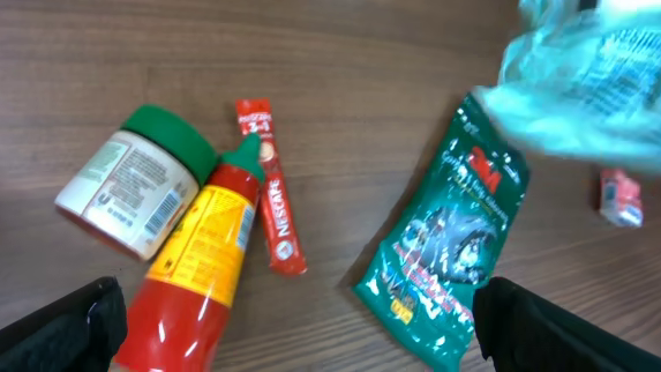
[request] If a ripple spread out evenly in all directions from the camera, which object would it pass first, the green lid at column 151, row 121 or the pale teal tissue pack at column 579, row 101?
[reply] The pale teal tissue pack.
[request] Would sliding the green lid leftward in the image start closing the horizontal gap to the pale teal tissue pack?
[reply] No.
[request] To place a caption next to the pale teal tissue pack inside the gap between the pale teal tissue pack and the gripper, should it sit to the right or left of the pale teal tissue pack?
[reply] Left.
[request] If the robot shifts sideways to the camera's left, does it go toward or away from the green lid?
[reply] Toward.
